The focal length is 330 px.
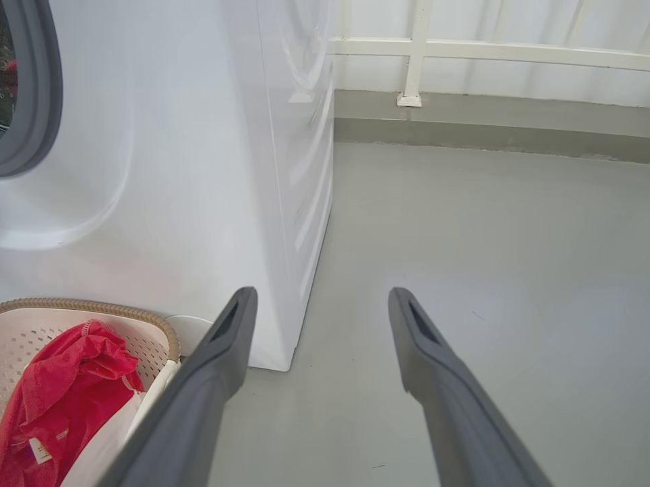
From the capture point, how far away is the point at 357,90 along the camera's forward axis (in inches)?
39.86

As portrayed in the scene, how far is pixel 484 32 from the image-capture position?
86.8 centimetres

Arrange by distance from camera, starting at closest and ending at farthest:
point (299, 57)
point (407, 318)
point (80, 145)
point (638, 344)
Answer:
point (407, 318) → point (80, 145) → point (299, 57) → point (638, 344)

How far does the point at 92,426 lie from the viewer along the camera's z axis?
0.35 metres

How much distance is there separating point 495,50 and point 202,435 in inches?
40.52

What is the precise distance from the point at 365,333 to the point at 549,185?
0.59 m

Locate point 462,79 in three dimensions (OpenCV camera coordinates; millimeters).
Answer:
(408, -492, 1006)

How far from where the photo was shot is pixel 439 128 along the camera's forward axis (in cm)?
90.0

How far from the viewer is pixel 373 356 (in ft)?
1.54

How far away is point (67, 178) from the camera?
270 millimetres

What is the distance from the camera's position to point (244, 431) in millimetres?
398

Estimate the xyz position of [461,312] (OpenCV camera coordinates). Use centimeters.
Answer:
(20.9, 10.6, 52.5)

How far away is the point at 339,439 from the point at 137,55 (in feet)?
1.37

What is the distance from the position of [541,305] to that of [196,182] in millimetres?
543

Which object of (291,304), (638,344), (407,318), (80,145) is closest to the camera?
(407,318)

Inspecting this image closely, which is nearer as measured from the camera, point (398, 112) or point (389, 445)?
point (389, 445)

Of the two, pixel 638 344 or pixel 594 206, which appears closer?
pixel 638 344

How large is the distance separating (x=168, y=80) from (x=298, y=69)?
149 mm

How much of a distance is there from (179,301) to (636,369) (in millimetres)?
594

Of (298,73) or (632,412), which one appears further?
(632,412)

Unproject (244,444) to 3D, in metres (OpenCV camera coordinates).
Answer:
(-0.096, 0.239, 0.388)

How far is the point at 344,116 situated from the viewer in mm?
918

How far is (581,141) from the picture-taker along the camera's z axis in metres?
0.86
